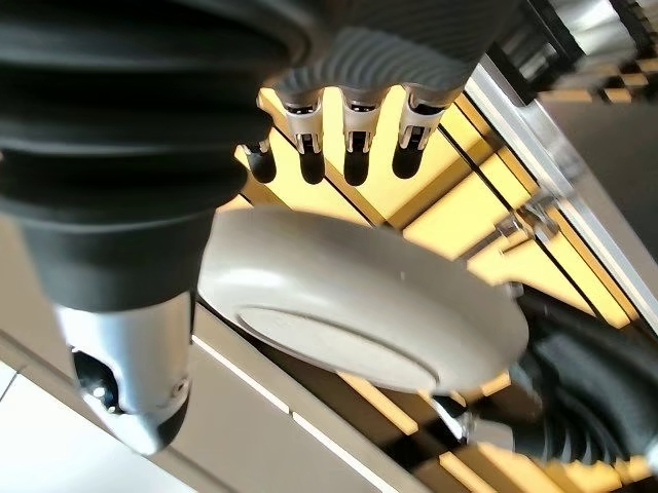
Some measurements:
How far does the point at (x=354, y=299) lie from the point of view of this shot?
The depth is 13 centimetres.

Could you estimate how far the point at (x=101, y=305) is from the camera?
Around 6 centimetres.

Guess how far the point at (x=549, y=351) is from the lens.
About 20 centimetres from the camera.

How far would I have to move to get from the point at (x=101, y=305) to the point at (x=528, y=126) in a straight line?
Around 68 centimetres, point to point.

what depth is the point at (x=254, y=135) at
About 6 centimetres.

need distance the point at (x=549, y=351) to the point at (x=320, y=257)
Close to 17 centimetres.

Which of the point at (x=528, y=126) and the point at (x=320, y=257) is at the front, depth-wise?
the point at (x=320, y=257)

How far away does the point at (x=248, y=230) sit from the point where this was shot?
Its depth is about 14 centimetres.

